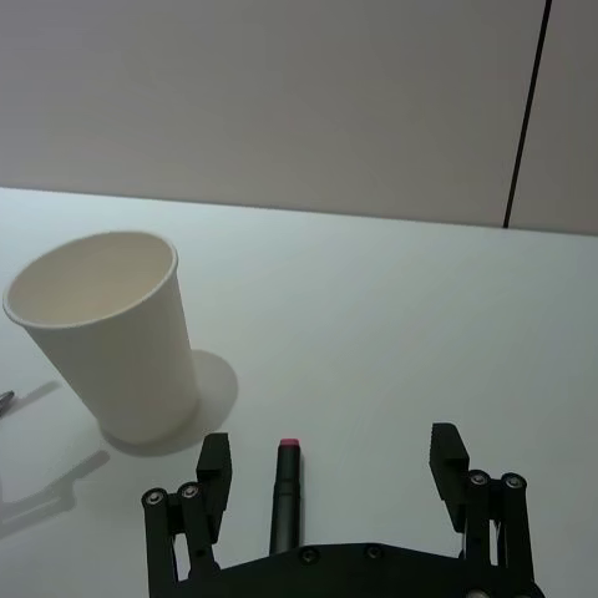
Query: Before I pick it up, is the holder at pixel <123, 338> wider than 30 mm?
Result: yes
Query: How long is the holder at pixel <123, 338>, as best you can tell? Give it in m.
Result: 0.131 m
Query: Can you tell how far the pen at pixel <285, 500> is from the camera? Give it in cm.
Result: 26.2 cm
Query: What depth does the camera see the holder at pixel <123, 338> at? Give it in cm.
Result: 24.6 cm
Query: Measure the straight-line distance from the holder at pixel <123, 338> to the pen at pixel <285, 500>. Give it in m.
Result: 0.120 m
